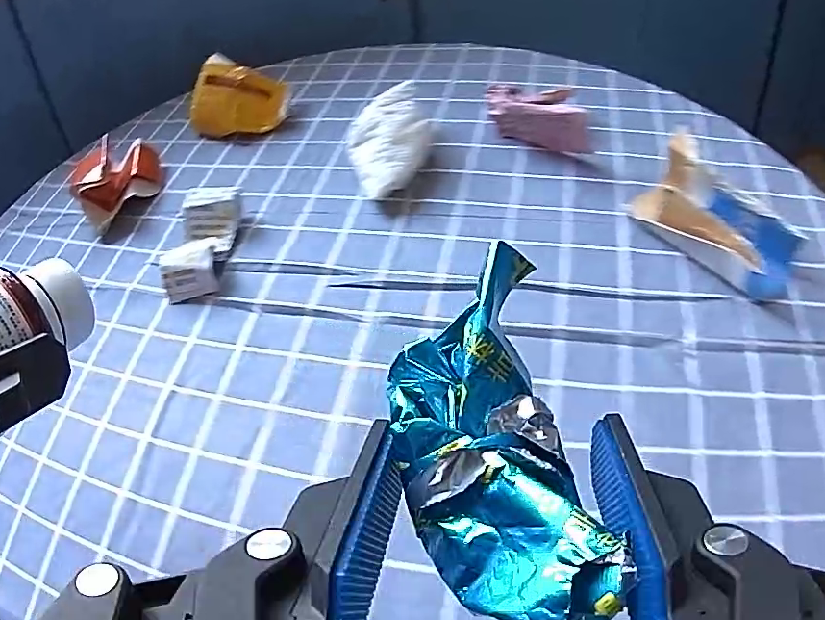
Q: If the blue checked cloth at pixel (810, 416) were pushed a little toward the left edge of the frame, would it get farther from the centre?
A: no
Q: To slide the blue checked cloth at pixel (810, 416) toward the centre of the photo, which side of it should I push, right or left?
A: right
